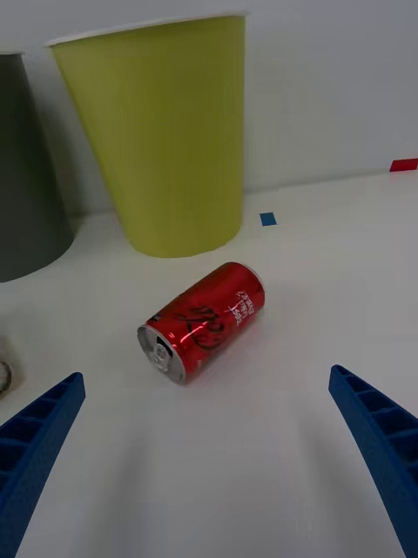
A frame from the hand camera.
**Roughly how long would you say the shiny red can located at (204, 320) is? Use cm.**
11.2 centimeters.

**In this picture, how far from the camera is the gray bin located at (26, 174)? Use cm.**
39.0 centimeters.

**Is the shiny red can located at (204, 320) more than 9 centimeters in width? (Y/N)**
N.

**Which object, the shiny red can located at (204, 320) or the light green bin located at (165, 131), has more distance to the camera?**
The light green bin.

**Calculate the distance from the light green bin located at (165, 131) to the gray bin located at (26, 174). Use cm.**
18.1 centimeters.

